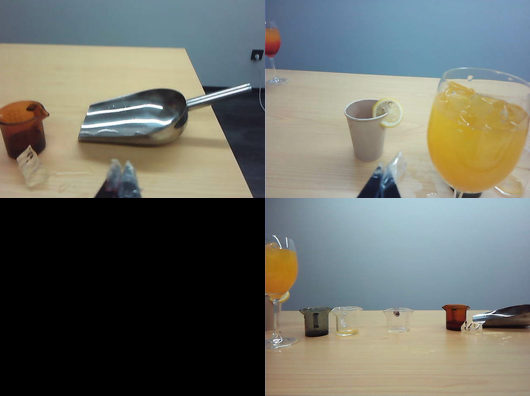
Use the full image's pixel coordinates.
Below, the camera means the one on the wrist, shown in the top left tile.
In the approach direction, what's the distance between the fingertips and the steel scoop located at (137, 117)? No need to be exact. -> 24 centimeters
